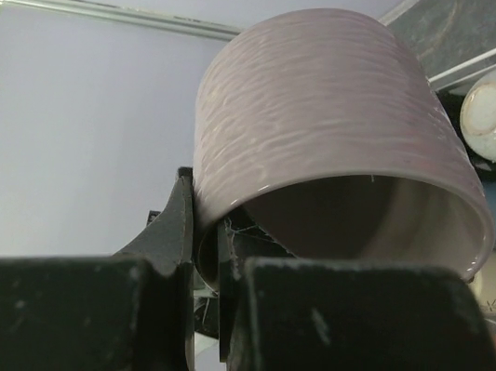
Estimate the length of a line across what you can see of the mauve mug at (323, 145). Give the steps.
True span ≈ 8.4 cm
Edge pixels: (195, 149), (460, 142)
Apparent span = √((460 - 195)² + (149 - 142)²) = 265 px
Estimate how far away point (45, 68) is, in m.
0.913
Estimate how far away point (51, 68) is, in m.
0.915
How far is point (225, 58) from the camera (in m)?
0.138
